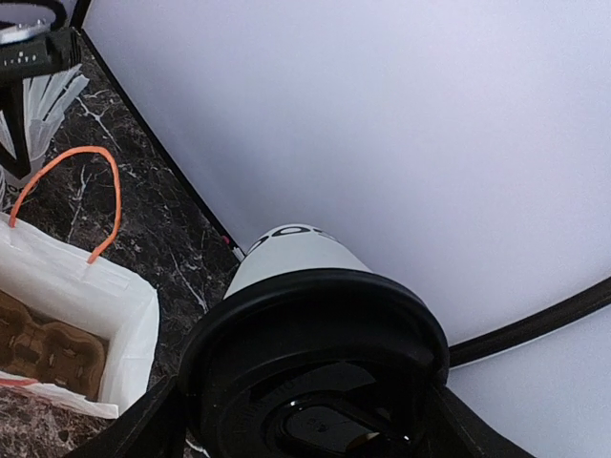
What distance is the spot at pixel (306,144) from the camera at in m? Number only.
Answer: 0.526
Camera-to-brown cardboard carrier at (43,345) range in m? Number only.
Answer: 0.337
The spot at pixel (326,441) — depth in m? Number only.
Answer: 0.083
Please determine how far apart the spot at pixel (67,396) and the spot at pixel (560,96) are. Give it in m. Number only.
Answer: 0.620
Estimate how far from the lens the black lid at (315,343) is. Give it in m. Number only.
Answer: 0.072
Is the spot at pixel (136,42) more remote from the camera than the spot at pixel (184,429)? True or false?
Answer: True
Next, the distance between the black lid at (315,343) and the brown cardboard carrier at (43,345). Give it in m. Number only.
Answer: 0.461
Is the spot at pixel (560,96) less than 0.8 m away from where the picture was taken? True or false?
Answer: True
